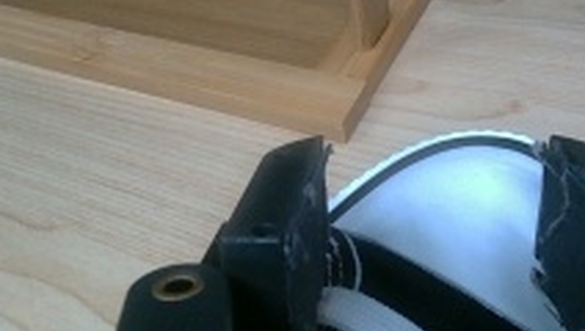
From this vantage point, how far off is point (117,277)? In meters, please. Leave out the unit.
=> 0.178
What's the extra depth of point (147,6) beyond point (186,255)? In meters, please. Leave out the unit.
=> 0.087
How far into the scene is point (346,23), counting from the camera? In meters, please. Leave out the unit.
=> 0.230
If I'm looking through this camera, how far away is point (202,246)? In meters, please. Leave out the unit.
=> 0.178
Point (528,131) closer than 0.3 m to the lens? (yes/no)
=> Yes.
